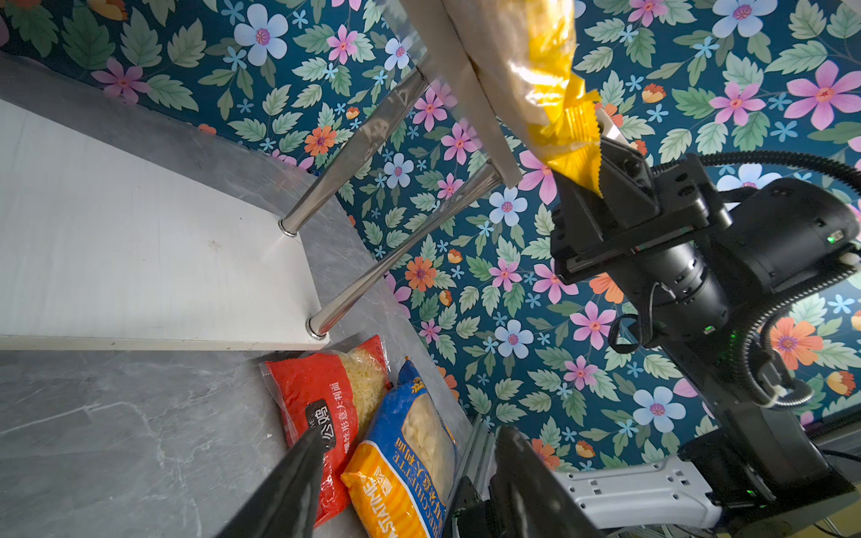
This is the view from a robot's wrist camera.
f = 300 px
Within the camera frame, is the yellow plastic PASTATIME spaghetti pack at 399,475 situated up or down from the red macaroni bag at 327,387?
[a] down [b] up
=> [a]
Lateral avoidance of the yellow plastic PASTATIME spaghetti pack at 399,475: which direction should the gripper move?
[a] left [b] right
=> [b]
Is the gripper positioned right of where the red macaroni bag at 327,387 is?
[a] Yes [b] No
=> [a]
